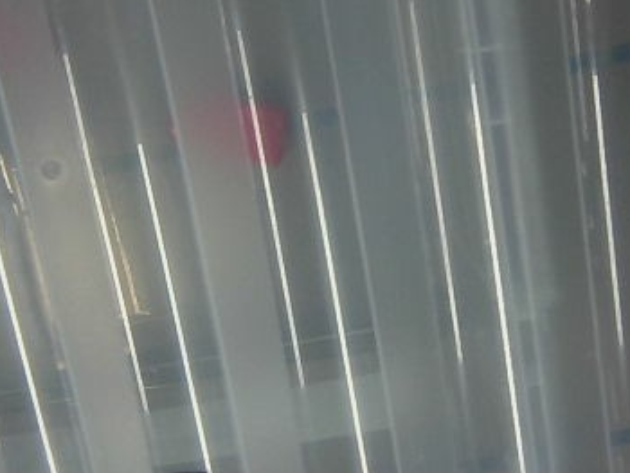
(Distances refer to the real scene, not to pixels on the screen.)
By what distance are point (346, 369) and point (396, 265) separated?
0.049 meters

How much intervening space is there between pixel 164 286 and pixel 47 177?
0.063 m

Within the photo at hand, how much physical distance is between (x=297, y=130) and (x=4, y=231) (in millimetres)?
125

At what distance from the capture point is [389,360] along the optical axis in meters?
0.341

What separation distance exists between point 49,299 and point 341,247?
121 millimetres

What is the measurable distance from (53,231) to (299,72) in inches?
4.67

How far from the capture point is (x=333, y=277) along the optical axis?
0.336m

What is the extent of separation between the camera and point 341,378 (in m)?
0.345

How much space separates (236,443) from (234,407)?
1.6 centimetres

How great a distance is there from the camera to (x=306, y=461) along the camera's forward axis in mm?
355

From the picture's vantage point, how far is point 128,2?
12.55 inches

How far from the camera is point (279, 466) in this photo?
0.357 m

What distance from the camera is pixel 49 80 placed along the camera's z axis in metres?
0.330

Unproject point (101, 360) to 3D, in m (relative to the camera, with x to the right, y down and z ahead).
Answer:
(-0.087, 0.051, 0.358)

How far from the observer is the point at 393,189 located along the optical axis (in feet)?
1.063

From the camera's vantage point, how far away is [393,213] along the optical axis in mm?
326

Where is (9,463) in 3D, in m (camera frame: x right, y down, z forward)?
(-0.127, 0.095, 0.373)

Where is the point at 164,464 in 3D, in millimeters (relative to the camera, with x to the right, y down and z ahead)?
(-62, 96, 367)
